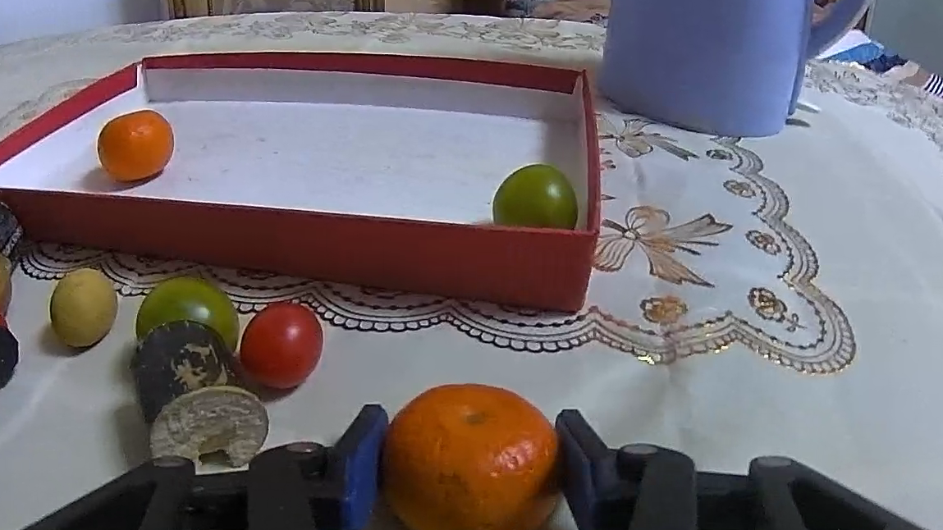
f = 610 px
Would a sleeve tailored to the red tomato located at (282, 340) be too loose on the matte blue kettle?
no

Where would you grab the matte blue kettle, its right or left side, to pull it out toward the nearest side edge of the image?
right

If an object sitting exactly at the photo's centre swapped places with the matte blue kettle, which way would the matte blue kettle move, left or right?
left

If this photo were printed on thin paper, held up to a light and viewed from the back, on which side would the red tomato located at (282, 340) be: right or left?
right

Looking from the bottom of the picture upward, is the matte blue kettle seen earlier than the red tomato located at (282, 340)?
no

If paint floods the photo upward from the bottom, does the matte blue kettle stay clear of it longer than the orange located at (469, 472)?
yes

